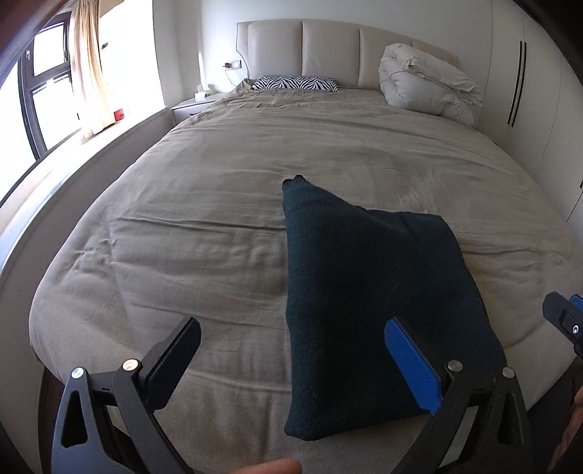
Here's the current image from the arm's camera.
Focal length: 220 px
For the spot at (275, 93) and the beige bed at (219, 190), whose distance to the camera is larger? the spot at (275, 93)
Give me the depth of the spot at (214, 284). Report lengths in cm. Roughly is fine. approximately 24 centimeters
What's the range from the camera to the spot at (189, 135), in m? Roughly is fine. approximately 0.61 meters
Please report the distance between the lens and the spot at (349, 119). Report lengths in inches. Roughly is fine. approximately 28 inches
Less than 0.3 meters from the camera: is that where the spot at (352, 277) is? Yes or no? yes
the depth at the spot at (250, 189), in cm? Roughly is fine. approximately 37 centimeters
